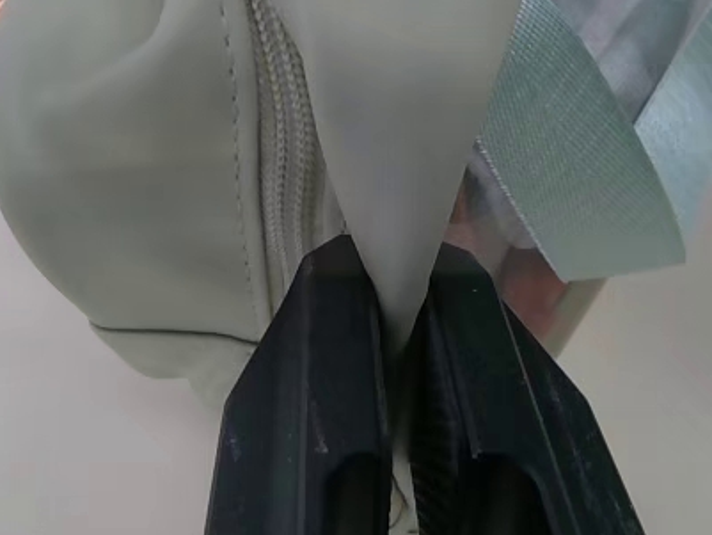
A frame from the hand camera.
The surface at column 416, row 0 closer than 12 centimetres to the lens?
yes
What depth would a depth sensor at the camera report for the surface at column 368, row 82? Round it. Answer in a sentence.
The surface at column 368, row 82 is at a depth of 7 centimetres.
Which one's nearer, the surface at column 288, row 299 or the surface at column 77, row 278? Answer in a sentence.
Of the surface at column 77, row 278 and the surface at column 288, row 299, the one nearer the lens is the surface at column 288, row 299.
How far away does the surface at column 597, row 262 sit from the point where this was shot? Round it. Answer in a sentence.
From the lens, the surface at column 597, row 262 is about 12 centimetres away.
Check which of the surface at column 412, row 75 and the surface at column 535, row 182 is farther from the camera. Answer in a sentence.
Checking the surface at column 412, row 75 against the surface at column 535, row 182, the farther from the camera turns out to be the surface at column 535, row 182.
What distance separates the surface at column 412, row 75 from the surface at column 597, row 262? Round it. Answer in a sentence.
Between the surface at column 412, row 75 and the surface at column 597, row 262, the distance is 6 centimetres.
what's the real distance the surface at column 416, row 0 to the surface at column 368, row 82
Round it. Answer in a sentence.
A string stretched from the surface at column 416, row 0 to the surface at column 368, row 82 would measure 1 centimetre.
